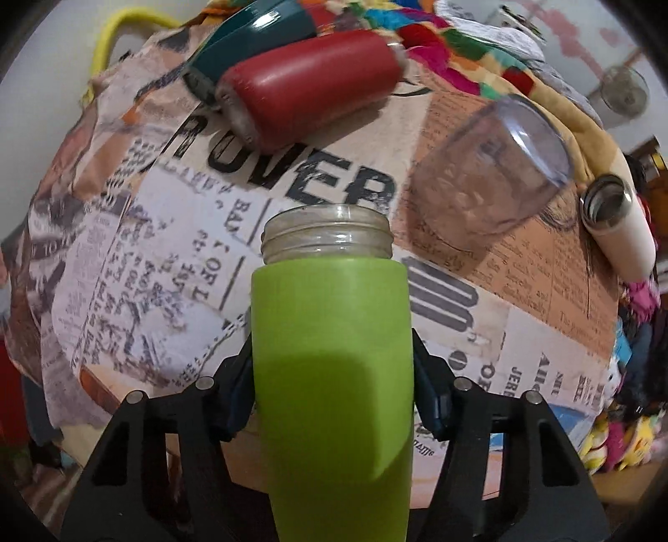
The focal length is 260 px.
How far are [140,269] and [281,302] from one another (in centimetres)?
10.9

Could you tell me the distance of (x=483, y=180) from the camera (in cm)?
10.1

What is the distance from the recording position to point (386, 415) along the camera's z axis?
0.244 feet

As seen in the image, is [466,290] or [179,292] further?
[466,290]

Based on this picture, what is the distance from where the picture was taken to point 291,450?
0.072 meters

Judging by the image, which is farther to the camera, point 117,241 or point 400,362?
point 117,241

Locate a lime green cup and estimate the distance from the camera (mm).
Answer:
(334, 375), 74 mm

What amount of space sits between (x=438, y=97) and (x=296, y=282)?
217 mm

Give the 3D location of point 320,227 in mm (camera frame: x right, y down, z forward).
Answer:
(-5, -14, 85)

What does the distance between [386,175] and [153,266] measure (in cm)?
15.5

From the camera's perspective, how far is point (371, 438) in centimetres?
7.1

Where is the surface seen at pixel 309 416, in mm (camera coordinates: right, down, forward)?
(-8, 48, 72)

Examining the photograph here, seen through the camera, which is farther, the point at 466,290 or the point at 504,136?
the point at 466,290

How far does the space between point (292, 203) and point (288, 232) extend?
62 millimetres

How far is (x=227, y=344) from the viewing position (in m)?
0.122

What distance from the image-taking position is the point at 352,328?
3.02 inches

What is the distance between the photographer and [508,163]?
3.38 inches

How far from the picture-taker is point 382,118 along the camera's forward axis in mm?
167
